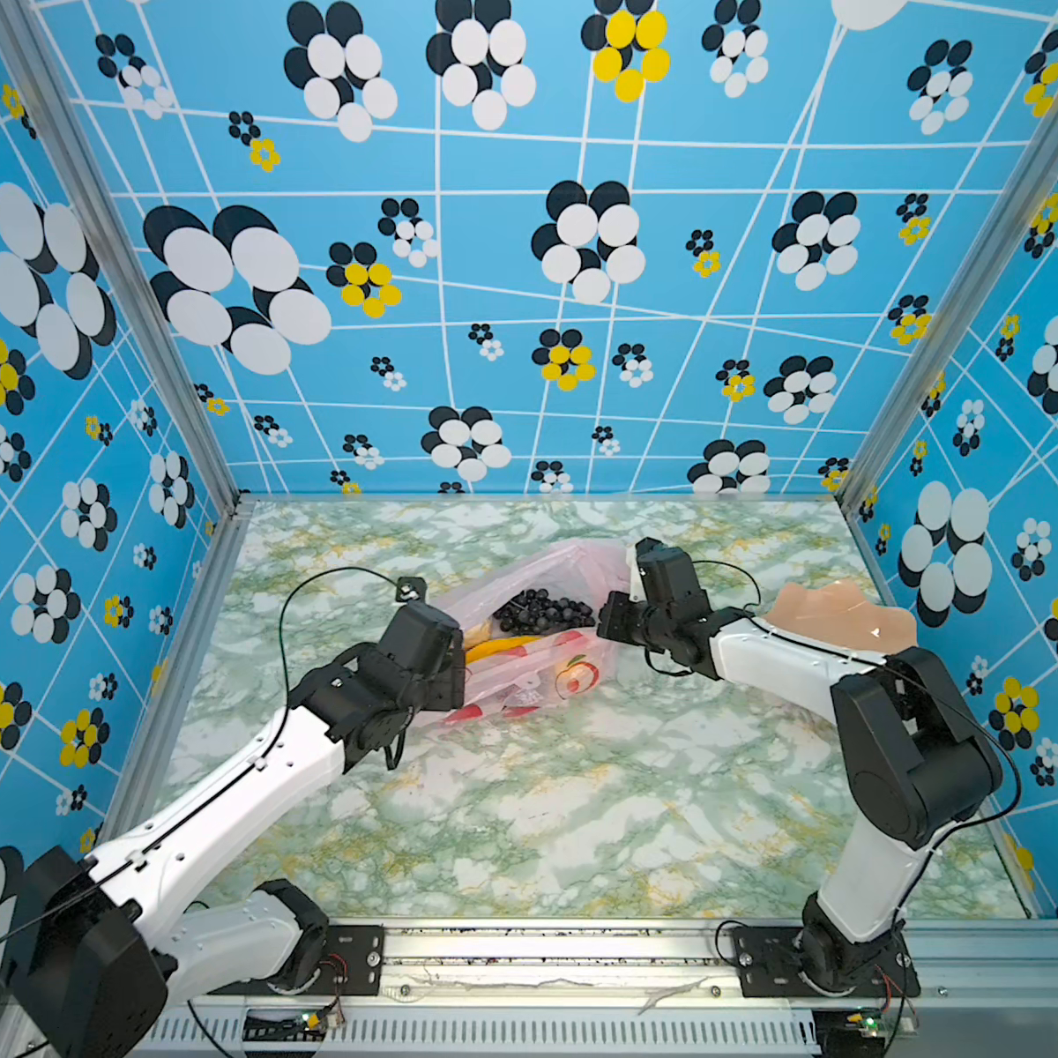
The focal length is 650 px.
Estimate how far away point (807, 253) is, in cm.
91.2
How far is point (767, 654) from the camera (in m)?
0.621
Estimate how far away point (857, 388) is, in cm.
107.6
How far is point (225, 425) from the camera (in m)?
1.132
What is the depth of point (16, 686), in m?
0.732
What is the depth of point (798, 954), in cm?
74.4
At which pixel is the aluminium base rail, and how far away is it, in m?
(678, 989), 0.735 m
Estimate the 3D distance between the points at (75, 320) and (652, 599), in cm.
80.9
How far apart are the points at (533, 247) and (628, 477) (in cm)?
47.6
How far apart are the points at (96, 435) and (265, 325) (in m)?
0.291
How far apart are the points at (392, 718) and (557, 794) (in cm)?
40.3
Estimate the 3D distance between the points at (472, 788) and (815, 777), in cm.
47.3
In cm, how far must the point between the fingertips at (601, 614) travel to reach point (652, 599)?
19.2
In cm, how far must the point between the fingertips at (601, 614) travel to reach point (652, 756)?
21.4
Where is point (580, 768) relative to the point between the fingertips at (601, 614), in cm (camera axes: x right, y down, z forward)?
-4.1, 20.7, -7.6
